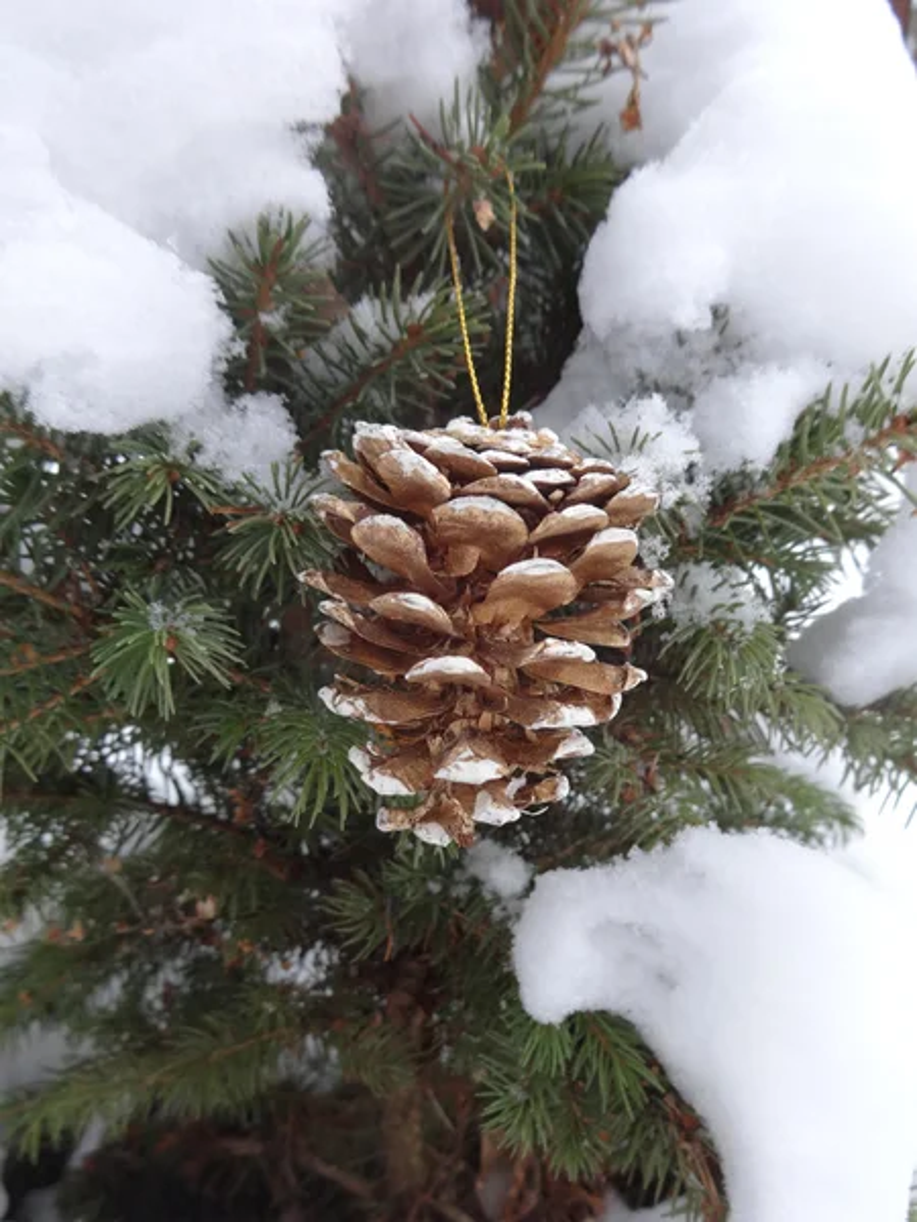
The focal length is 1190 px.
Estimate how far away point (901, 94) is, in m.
0.22
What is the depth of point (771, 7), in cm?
22.3
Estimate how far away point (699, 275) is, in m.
0.21
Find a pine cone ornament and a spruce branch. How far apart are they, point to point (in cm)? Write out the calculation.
Pine cone ornament: pixel (479, 614), depth ≈ 18.3 cm
Spruce branch: pixel (259, 314), depth ≈ 20.8 cm
Difference in the image plane ≈ 6.5 cm
Depth difference = 20.8 - 18.3 = 2.5 cm
Total distance = √(difference in the image plane² + depth difference²) = √(6.5² + 2.5²) = 7.0 cm
